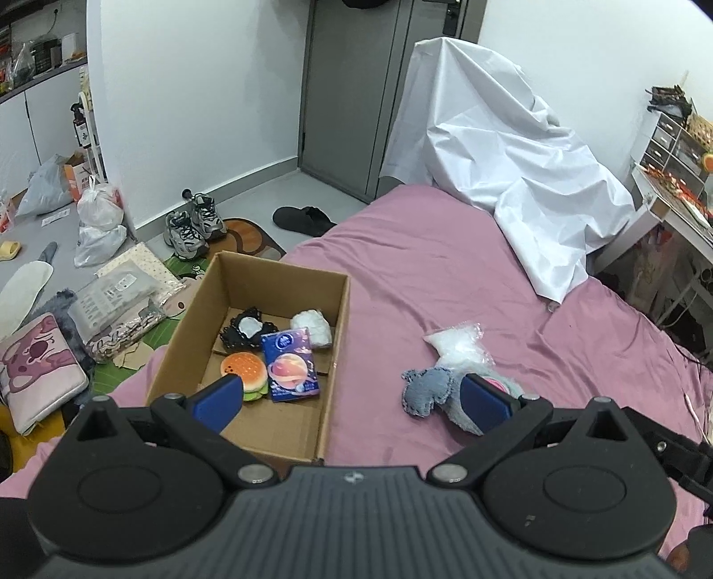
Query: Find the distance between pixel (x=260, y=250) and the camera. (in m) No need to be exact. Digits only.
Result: 1.14
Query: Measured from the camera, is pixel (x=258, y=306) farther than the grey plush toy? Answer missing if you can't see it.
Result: yes
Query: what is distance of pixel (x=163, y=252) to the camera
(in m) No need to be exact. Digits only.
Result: 1.08
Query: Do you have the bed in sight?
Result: yes
